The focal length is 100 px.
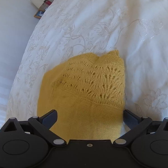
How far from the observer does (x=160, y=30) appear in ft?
0.34

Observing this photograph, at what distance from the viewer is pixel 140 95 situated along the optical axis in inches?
4.36

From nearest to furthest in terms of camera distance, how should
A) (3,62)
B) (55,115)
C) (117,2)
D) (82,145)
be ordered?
(82,145) → (55,115) → (117,2) → (3,62)

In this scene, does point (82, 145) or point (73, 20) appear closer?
point (82, 145)

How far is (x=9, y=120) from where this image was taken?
2.93 inches

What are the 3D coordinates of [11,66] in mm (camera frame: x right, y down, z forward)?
(-903, -221, 1073)

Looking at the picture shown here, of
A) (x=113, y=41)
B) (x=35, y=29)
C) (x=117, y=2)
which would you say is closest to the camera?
(x=113, y=41)

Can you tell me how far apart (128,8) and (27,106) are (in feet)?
1.35

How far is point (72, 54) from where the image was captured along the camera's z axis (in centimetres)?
22.9

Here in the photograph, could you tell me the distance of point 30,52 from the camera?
1.739 ft

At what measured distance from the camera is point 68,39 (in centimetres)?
26.9

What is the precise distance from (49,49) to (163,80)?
34.6 cm

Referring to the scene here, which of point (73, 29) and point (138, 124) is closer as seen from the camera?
point (138, 124)

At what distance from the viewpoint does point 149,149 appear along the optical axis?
0.04m

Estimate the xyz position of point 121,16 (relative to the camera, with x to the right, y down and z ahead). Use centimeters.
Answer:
(7.1, -13.3, 16.5)

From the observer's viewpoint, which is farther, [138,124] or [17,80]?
[17,80]

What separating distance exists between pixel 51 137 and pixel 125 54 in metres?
0.14

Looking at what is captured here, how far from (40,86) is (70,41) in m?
0.16

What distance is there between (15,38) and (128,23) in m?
1.43

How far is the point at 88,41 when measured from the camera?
205mm

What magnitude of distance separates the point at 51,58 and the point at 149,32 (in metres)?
0.27

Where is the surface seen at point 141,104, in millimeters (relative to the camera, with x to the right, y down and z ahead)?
(66, 24, 108)

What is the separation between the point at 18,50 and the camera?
112.9cm
